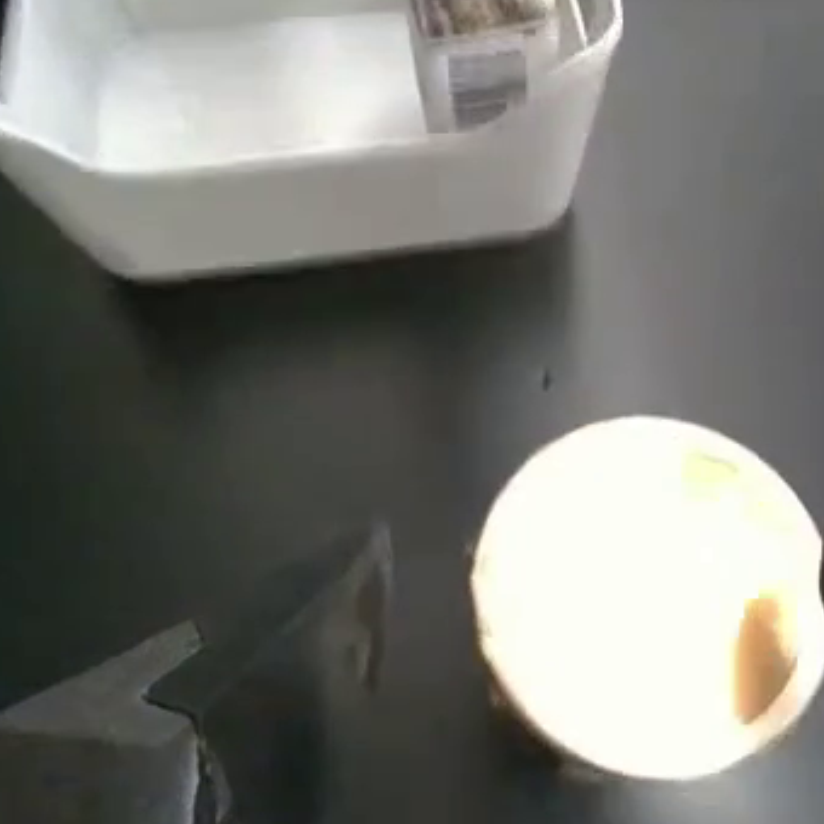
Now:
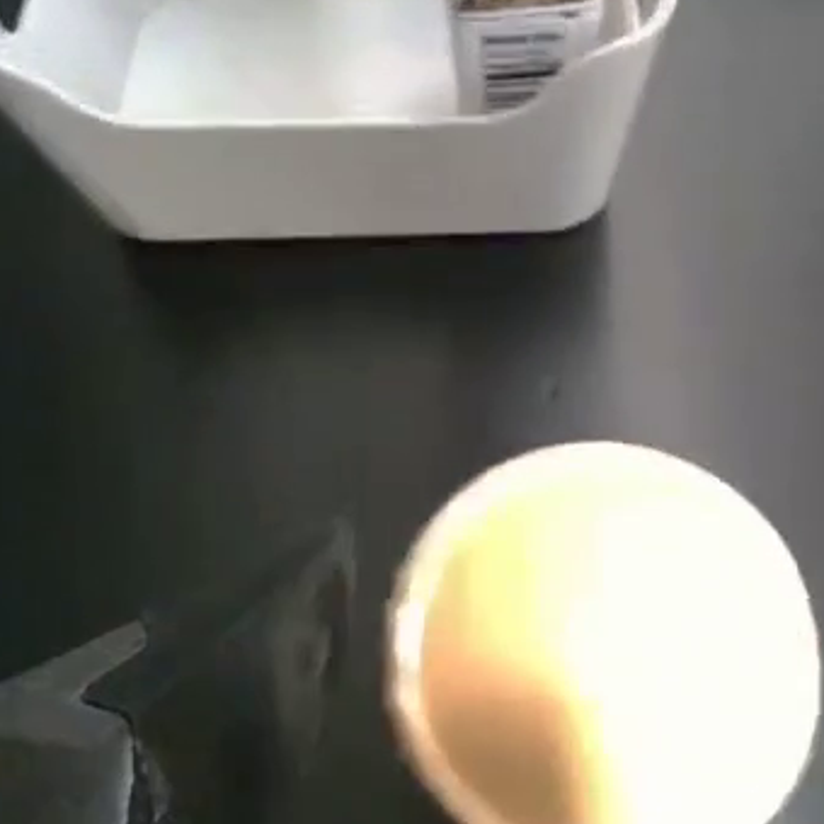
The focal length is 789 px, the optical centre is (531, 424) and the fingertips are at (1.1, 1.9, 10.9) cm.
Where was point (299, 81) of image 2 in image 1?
[267, 112]
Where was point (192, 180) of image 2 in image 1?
[186, 218]
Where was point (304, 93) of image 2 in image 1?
[273, 124]
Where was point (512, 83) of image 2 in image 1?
[479, 98]
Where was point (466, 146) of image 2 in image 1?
[442, 168]
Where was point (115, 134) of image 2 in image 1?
[103, 182]
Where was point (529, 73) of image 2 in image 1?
[494, 88]
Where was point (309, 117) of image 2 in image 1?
[283, 149]
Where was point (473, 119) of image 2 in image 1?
[446, 139]
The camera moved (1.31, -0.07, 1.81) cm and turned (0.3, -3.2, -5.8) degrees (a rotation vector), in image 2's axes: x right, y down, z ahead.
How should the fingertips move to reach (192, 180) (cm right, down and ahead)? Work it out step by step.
Match in image 1: (186, 218)
Lens distortion: small
Corrected for the turn = (186, 218) rotated by (-0.3, 3.2, 5.8) degrees = (259, 196)
Disparity in x = 259 - 192 = 67 px
Pixels from centre = 259 - 531 = -272 px
Depth = (focal length * move right - pixels from centre * move ahead) / disparity = (789 * 1.31 - (-272) * 1.81) / 67 = (1033.59 - (-492.32)) / 67 = 1525.91 / 67 = 22.8 cm
Right of the camera = (x - centre x) * depth / focal length = (192 - 531) * 22.8 / 789 = -9.8 cm
Down from the camera = (y - centre y) * depth / focal length = (180 - 424) * 22.8 / 789 = -7.1 cm
From the fingertips = (right, down, depth) - fingertips = (-9.8, -7.1, 22.8) - (1.1, 1.9, 10.9) = (-10.9, -9.0, 11.9) cm
Between the fingers? no
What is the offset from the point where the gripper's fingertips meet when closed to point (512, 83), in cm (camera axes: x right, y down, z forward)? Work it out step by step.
Match in image 1: (479, 98)
Lens distortion: small
Corrected for the turn = (479, 98) rotated by (-0.3, 3.2, 5.8) degrees = (556, 102)
Disparity in x = 556 - 512 = 44 px
Pixels from centre = 556 - 531 = 25 px
Depth = (focal length * move right - pixels from centre * move ahead) / disparity = (789 * 1.31 - 25 * 1.81) / 44 = (1033.59 - 45.25) / 44 = 988.34 / 44 = 22.5 cm
Right of the camera = (x - centre x) * depth / focal length = (512 - 531) * 22.5 / 789 = -0.5 cm
Down from the camera = (y - centre y) * depth / focal length = (83 - 424) * 22.5 / 789 = -9.7 cm
From the fingertips = (right, down, depth) - fingertips = (-0.5, -9.7, 22.5) - (1.1, 1.9, 10.9) = (-1.6, -11.6, 11.6) cm
Between the fingers? no
